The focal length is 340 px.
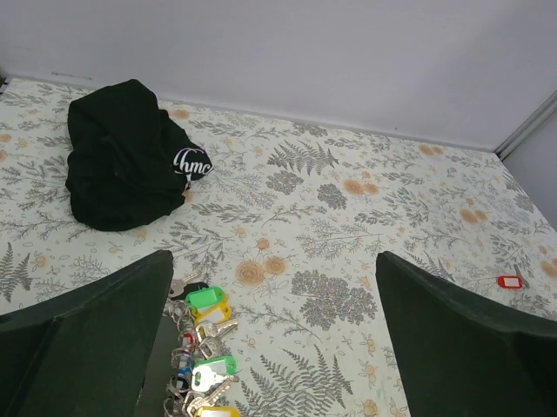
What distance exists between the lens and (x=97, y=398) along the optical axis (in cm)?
8.8

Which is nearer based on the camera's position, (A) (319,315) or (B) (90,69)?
(A) (319,315)

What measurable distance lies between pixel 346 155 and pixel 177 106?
349 millimetres

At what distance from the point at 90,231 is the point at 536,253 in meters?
0.81

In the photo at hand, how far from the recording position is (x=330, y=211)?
0.58 metres

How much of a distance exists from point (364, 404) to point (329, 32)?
0.59m

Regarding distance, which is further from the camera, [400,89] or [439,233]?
[400,89]

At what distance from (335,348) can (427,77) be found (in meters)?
0.60

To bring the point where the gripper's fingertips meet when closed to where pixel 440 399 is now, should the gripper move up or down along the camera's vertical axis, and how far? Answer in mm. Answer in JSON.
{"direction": "down", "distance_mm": 32}

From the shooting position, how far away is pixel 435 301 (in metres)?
0.09

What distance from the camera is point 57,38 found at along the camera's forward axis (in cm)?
54.5

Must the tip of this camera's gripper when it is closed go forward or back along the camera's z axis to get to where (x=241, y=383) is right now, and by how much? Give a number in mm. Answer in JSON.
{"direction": "forward", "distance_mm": 224}

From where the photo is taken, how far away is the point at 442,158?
811 millimetres

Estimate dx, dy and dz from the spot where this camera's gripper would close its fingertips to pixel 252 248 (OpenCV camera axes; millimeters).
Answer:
(-36, 33, 340)

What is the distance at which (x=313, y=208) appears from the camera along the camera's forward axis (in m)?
0.58

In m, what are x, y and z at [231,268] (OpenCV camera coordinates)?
(-0.066, 0.075, 0.461)

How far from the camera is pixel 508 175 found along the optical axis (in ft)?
2.81

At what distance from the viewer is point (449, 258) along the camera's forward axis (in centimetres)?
59.9

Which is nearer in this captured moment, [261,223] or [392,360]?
[392,360]

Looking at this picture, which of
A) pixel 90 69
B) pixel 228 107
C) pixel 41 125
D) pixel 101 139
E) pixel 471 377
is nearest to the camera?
pixel 471 377

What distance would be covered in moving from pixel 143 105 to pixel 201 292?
305mm

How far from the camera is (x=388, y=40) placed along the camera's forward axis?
639 millimetres

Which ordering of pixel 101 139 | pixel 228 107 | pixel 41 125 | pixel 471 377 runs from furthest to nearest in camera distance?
pixel 228 107 > pixel 41 125 > pixel 101 139 > pixel 471 377

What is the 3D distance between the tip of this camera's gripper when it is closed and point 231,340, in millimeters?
289

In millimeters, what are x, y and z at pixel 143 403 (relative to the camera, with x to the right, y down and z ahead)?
(-137, 191, 335)

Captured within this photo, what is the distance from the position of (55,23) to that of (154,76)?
0.529 ft

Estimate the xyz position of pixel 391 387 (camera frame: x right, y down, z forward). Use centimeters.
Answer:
(13.9, 21.9, 42.1)
